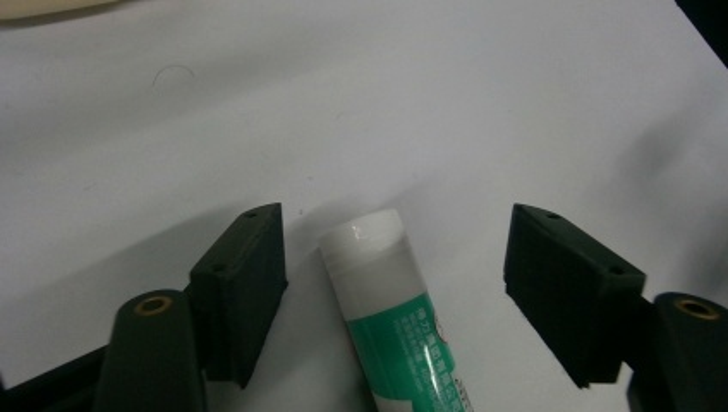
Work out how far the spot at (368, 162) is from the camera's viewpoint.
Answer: About 0.137 m
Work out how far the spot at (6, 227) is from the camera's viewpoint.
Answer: About 0.090 m
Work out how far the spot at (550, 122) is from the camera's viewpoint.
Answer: About 0.189 m
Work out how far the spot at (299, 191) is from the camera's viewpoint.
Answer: About 0.123 m
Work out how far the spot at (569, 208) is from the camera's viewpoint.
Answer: About 0.175 m
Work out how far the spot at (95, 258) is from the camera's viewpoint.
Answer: About 0.095 m
